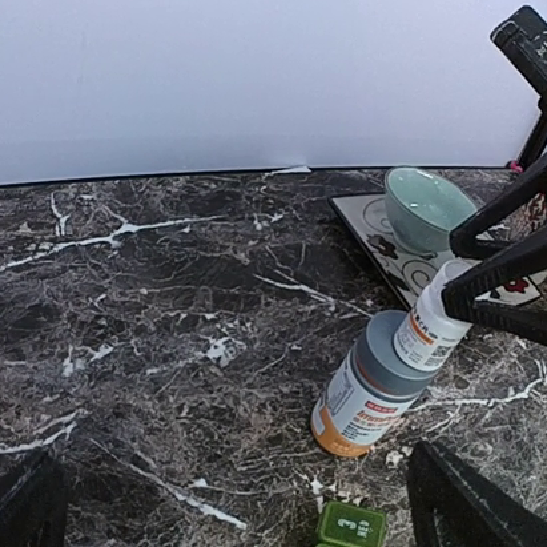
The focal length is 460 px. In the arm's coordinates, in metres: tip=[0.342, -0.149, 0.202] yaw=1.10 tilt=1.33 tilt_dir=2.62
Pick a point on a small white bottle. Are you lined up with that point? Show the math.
Small white bottle: at (427, 336)
Spot straight below the gripper: below the image
Error right in the image ~ 0.110 m
Error up in the image ~ 0.097 m
Image right, in the arm's axes = (cos(yaw), sin(yaw)) = (cos(1.10), sin(1.10)) = (0.454, 0.891)
Image up, in the arm's axes = (-sin(yaw), cos(yaw)) = (-0.891, 0.454)
Move = error right * image right + error up * image up = 0.110 * (0.454, 0.891) + 0.097 * (-0.891, 0.454) = (-0.036, 0.142) m
Goal = tip + move = (0.342, -0.149) + (-0.036, 0.142) = (0.306, -0.007) m
Length of the move = sqrt((-0.036)**2 + 0.142**2) = 0.146 m
Lined up (within 0.02 m)? 0.146 >= 0.02, so no
